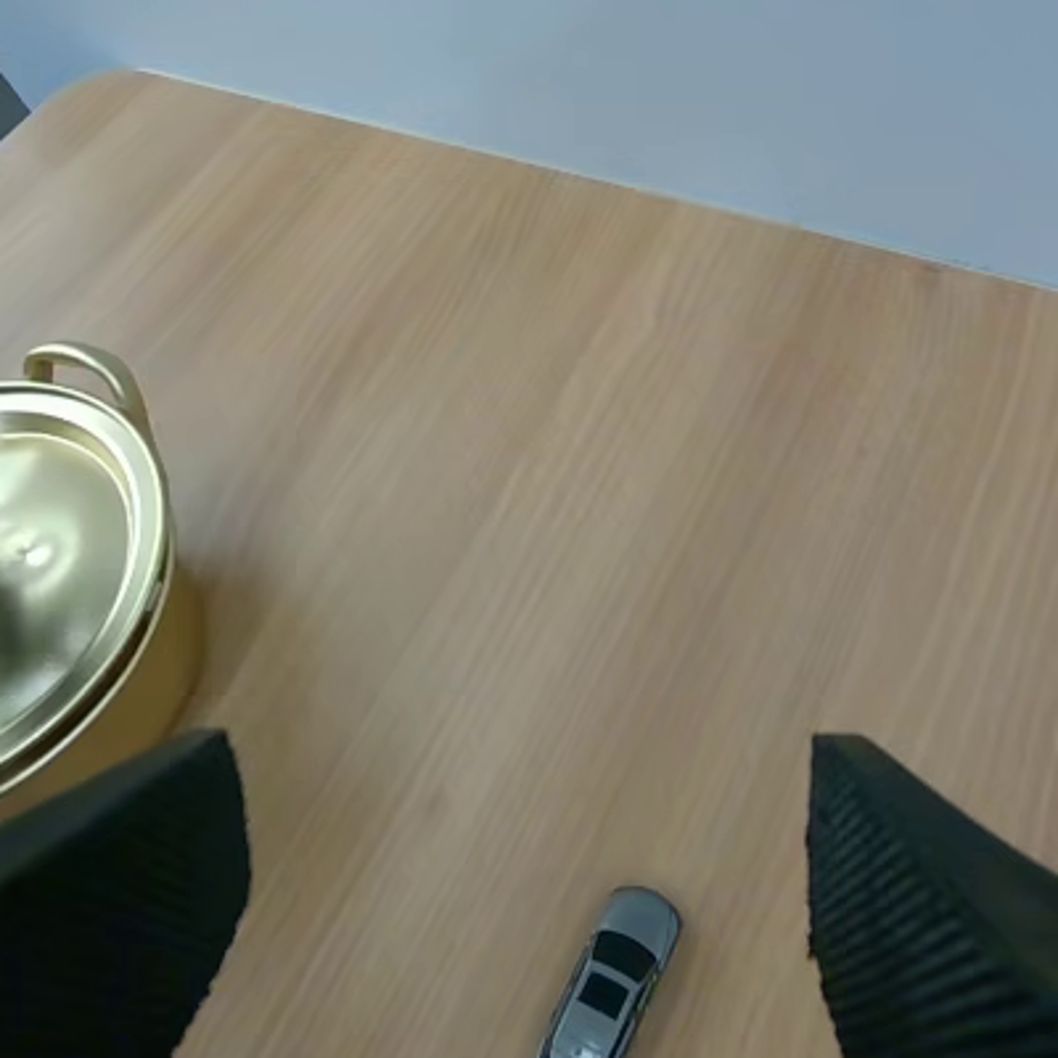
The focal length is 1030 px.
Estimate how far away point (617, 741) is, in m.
0.39
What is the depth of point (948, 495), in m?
0.43
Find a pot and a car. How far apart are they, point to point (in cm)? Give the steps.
Pot: at (56, 667), depth ≈ 34.5 cm
Car: at (625, 958), depth ≈ 33.1 cm
Gap in the image plane ≈ 21.4 cm
Depth gap = 34.5 − 33.1 = 1.4 cm
Distance = √(gap in the image plane² + depth gap²) = √(21.4² + 1.4²) = 21.4 cm
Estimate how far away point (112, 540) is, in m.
0.37
